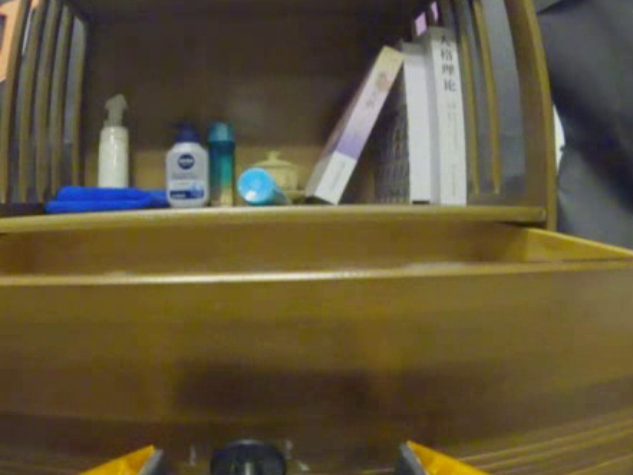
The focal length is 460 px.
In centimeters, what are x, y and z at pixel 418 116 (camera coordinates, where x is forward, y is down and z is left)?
(55.5, -17.5, -12.9)

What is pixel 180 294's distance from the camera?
133mm

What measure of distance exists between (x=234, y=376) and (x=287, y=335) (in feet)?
0.078

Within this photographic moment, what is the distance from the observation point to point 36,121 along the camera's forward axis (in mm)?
492

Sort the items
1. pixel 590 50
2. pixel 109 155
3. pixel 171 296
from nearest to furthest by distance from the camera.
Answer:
1. pixel 171 296
2. pixel 109 155
3. pixel 590 50

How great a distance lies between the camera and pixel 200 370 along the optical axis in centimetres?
13.8

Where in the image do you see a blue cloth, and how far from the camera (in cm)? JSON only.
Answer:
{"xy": [105, 200], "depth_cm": 51.2}

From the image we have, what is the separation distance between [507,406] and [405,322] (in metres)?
0.063

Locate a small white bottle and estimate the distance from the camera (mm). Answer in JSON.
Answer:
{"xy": [184, 168], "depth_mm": 617}

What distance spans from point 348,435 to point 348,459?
1.3 centimetres

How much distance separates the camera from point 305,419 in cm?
14.5

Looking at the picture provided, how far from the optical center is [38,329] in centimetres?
12.9

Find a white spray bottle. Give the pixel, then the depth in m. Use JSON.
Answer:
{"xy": [114, 142], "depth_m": 0.610}

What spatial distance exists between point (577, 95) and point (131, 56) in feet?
3.253

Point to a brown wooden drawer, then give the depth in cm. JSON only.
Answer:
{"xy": [247, 353], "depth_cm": 13.9}

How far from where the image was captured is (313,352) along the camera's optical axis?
0.141 metres

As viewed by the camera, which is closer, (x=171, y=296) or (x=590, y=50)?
(x=171, y=296)

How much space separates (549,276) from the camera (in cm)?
14.7

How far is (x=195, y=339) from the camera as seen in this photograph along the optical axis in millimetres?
136

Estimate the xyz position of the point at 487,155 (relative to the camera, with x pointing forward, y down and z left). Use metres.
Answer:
(0.526, -0.116, -0.207)
